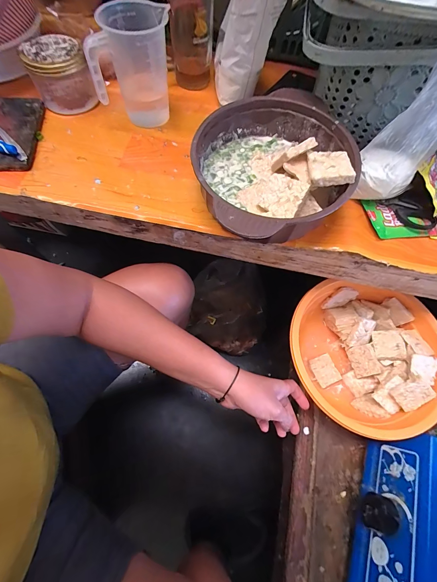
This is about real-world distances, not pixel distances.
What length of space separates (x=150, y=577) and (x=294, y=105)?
686 mm

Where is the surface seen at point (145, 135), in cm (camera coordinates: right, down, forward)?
(-12.3, -26.1, 45.5)

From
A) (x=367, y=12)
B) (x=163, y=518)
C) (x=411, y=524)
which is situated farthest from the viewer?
(x=163, y=518)

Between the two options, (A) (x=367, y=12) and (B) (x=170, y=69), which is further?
(B) (x=170, y=69)

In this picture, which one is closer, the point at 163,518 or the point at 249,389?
the point at 249,389

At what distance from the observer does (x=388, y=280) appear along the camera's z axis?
0.416 meters

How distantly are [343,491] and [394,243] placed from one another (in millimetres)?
416

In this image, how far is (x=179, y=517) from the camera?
2.540 feet

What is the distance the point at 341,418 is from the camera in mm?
421

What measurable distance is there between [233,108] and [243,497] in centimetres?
92.2

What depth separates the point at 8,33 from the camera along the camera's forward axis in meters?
0.474

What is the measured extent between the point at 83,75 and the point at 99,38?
0.366 ft

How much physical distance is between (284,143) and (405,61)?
0.161 meters

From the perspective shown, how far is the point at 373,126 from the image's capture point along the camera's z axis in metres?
0.399

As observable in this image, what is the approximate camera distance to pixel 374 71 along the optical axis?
32.8 cm

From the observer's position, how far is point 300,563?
422 millimetres

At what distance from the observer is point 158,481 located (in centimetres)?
82.4

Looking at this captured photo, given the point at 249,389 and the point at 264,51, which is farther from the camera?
the point at 264,51

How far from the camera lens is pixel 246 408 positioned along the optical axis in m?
0.351

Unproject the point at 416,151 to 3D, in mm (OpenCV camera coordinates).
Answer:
(235, -166, 321)

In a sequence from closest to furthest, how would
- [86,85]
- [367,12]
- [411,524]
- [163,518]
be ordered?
[367,12] < [411,524] < [86,85] < [163,518]

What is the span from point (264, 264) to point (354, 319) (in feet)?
0.721

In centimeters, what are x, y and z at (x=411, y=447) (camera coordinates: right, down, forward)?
(29.4, 23.8, 41.2)
